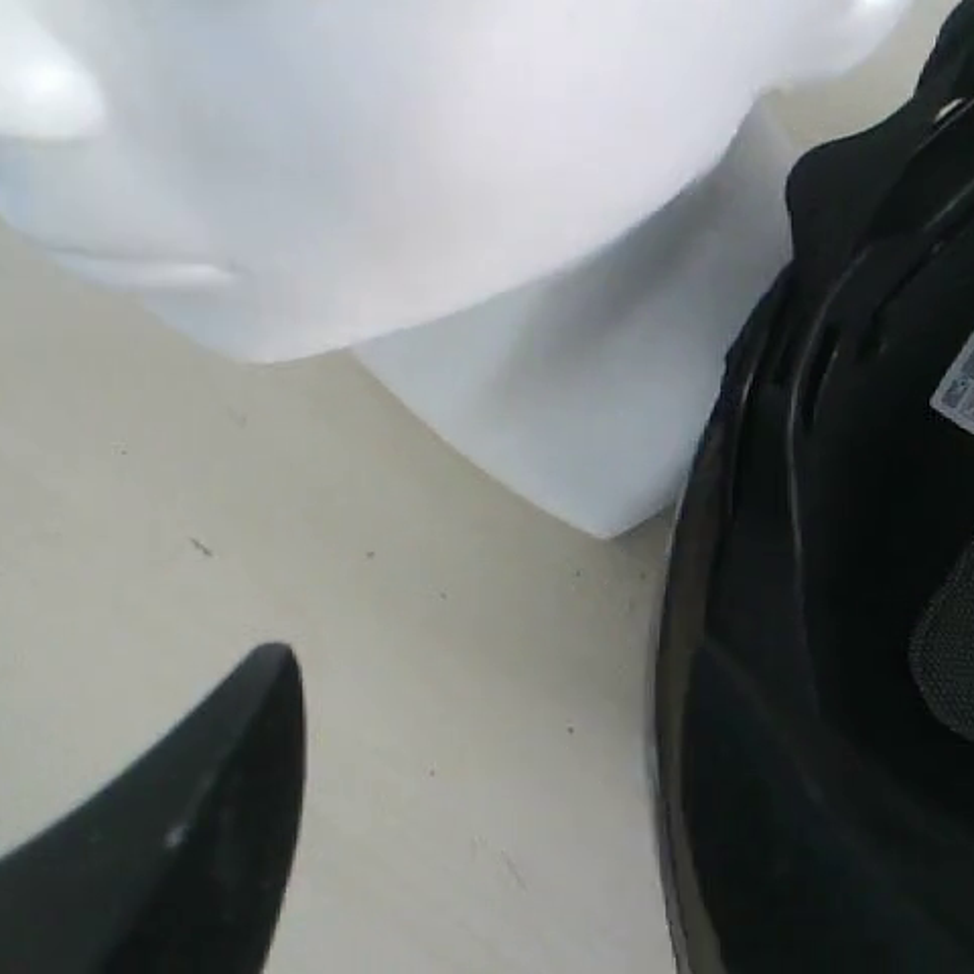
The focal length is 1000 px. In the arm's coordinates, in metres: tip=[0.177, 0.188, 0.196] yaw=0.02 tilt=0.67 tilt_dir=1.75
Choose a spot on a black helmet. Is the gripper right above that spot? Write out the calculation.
Black helmet: at (903, 668)
Where the gripper would land: (563, 741)
Offset right in the image ≈ 0.095 m
Offset up in the image ≈ 0.020 m
Image right, in the arm's axes = (cos(yaw), sin(yaw)) = (cos(0.02), sin(0.02)) = (1.000, 0.020)
Image up, in the arm's axes = (-sin(yaw), cos(yaw)) = (-0.020, 1.000)
Move = offset right × image right + offset up × image up = 0.095 × (1.000, 0.020) + 0.020 × (-0.020, 1.000) = (0.095, 0.022) m
Goal = tip + move = (0.177, 0.188) + (0.095, 0.022) = (0.272, 0.210) m
Length of the move = √(0.095² + 0.022²) = 0.098 m
Lined up (within 0.02 m)? 0.098 ≥ 0.02, so no
